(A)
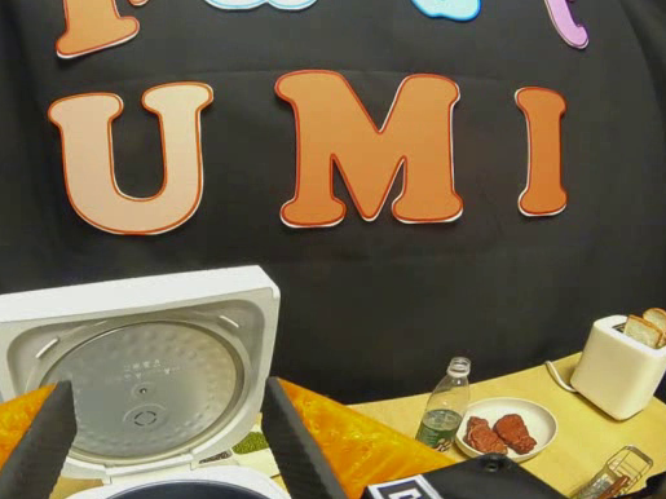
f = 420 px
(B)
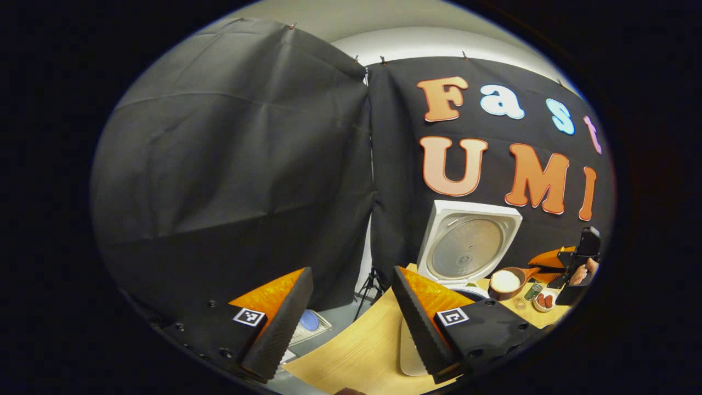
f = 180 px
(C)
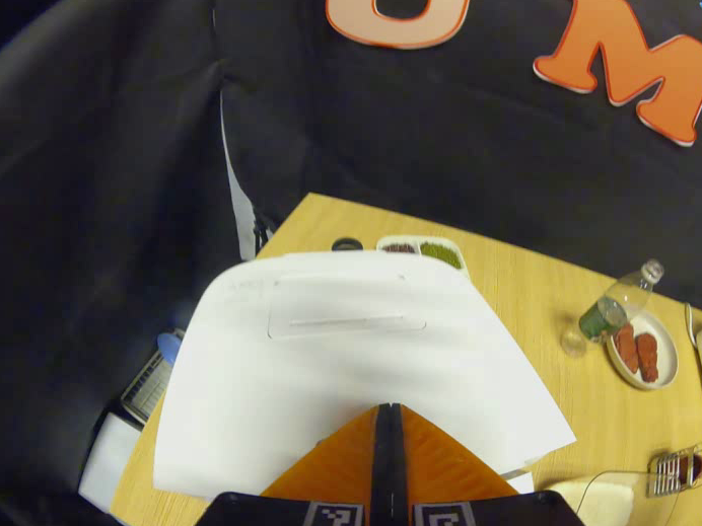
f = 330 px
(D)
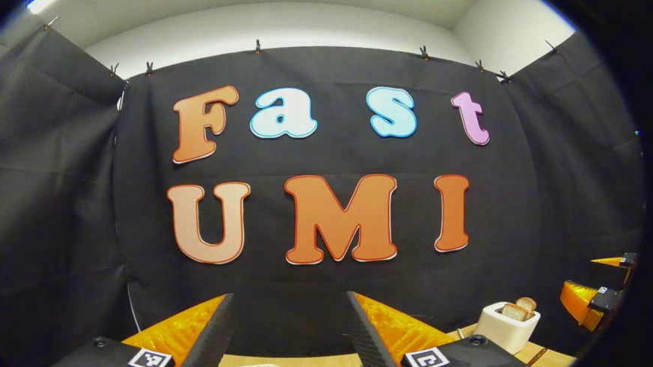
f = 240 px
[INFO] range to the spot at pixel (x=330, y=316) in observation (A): 78 centimeters
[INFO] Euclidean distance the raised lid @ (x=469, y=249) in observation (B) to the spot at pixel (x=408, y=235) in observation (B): 68 centimeters
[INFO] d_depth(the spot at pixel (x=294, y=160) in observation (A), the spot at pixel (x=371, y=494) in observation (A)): 62 centimeters
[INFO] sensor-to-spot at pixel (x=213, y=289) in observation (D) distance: 69 centimeters
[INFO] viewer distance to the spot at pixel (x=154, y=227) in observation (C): 71 centimeters
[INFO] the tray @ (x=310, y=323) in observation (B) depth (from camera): 103 centimeters
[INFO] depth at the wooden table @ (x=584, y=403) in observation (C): 34 centimeters
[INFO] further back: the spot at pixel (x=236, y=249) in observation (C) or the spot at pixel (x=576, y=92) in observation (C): the spot at pixel (x=236, y=249) in observation (C)
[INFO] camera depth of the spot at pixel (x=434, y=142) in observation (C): 60 centimeters
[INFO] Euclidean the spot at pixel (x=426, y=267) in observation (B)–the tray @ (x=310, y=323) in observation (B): 123 centimeters
